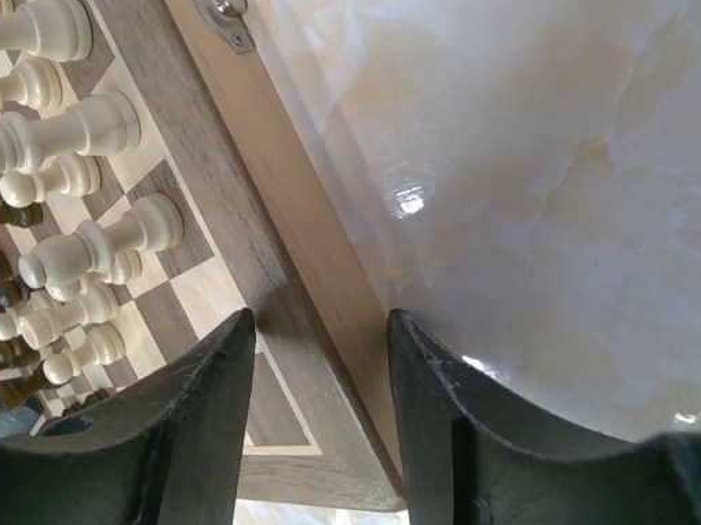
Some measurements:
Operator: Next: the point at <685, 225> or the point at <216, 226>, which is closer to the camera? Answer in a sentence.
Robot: Between the point at <685, 225> and the point at <216, 226>, the one more in the foreground is the point at <685, 225>.
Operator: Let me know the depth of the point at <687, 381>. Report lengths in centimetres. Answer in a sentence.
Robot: The z-distance from the camera to the point at <687, 381> is 11.0 centimeters.
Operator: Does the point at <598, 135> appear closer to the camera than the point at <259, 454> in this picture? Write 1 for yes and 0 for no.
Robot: 1
